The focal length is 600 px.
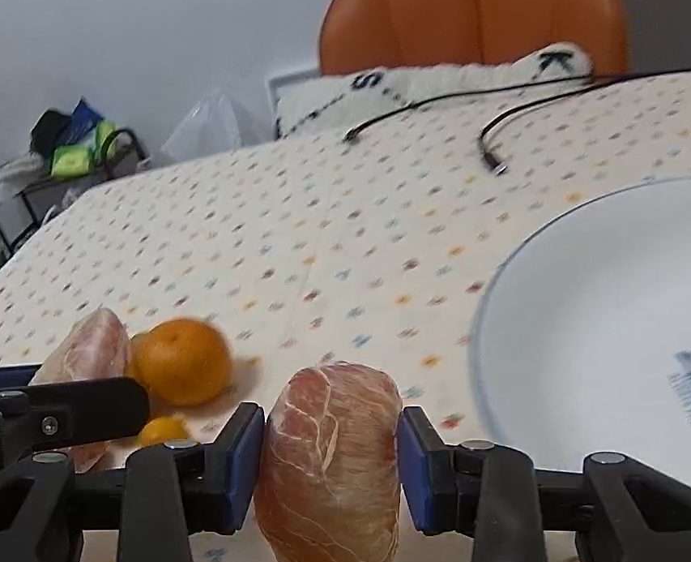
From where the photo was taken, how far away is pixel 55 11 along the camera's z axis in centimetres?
169.2

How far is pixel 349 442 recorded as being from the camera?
0.120 meters

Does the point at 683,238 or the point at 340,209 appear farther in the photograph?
the point at 340,209

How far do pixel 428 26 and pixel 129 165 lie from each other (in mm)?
1285

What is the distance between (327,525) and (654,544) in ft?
0.222

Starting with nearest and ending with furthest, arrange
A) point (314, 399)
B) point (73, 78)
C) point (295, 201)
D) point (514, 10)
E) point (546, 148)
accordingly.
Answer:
point (314, 399) → point (546, 148) → point (295, 201) → point (514, 10) → point (73, 78)

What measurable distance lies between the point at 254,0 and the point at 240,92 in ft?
0.973

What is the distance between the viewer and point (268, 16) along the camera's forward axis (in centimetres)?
163.9

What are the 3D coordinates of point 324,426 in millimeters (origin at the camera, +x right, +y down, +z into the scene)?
(-4, 30, 122)

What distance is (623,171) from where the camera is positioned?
34.3 centimetres

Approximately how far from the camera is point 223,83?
5.826 ft

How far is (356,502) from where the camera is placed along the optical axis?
0.114 metres

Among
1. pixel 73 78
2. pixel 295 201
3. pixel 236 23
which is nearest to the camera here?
pixel 295 201

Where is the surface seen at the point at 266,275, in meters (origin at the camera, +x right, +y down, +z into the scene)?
(-0.047, -0.003, 0.358)

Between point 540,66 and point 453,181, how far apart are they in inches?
16.08

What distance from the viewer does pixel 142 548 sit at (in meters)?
0.064

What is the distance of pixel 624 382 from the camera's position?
210 millimetres

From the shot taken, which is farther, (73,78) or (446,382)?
(73,78)

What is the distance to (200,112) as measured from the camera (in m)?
1.618

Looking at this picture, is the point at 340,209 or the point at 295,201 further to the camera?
the point at 295,201

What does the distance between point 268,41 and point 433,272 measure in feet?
5.119

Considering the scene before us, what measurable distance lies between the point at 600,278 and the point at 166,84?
5.936ft

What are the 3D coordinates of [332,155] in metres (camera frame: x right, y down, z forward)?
(-0.011, -0.104, 0.494)
